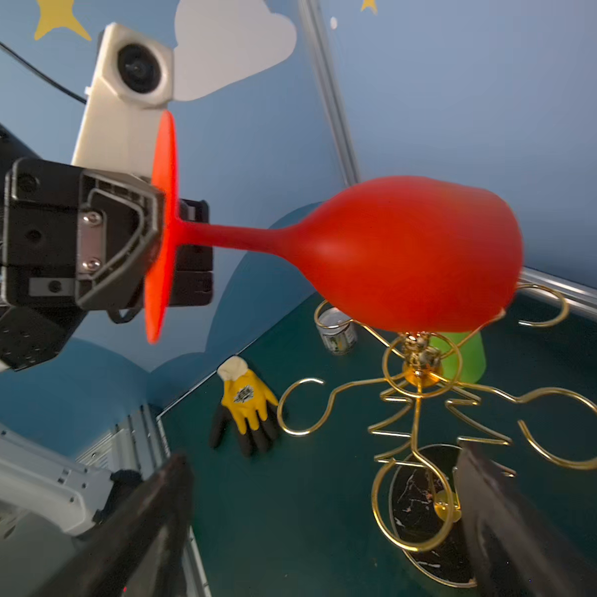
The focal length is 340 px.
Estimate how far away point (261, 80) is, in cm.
73.5
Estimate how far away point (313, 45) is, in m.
0.76
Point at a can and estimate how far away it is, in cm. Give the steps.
Location: (338, 337)
Opposite edges: (326, 310), (347, 351)
Size in the image = √((347 − 326)² + (351 − 310)²) = 46 px
Real size ≈ 9.4 cm
Distance = focal length × real size ÷ size in the image = 340 × 9.4 ÷ 46 = 69.5 cm
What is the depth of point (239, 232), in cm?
13.8
